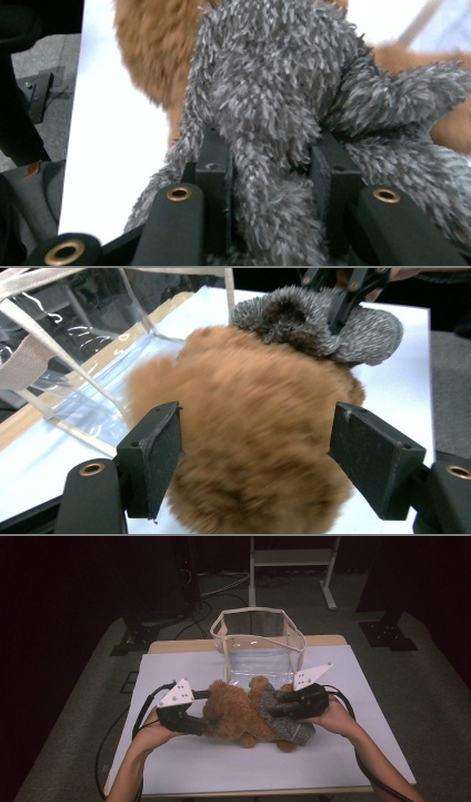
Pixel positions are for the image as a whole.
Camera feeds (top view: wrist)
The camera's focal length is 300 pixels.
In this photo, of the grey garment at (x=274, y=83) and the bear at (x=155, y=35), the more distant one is the bear.
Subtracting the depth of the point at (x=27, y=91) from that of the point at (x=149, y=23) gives -115.5 centimetres.
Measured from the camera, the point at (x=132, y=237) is 6.9 centimetres away.
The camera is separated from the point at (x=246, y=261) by 7.9 centimetres.
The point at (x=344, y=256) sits 8.0 centimetres from the camera.
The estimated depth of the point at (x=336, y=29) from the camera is 9.7 centimetres.
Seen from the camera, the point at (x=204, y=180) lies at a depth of 7.6 centimetres.
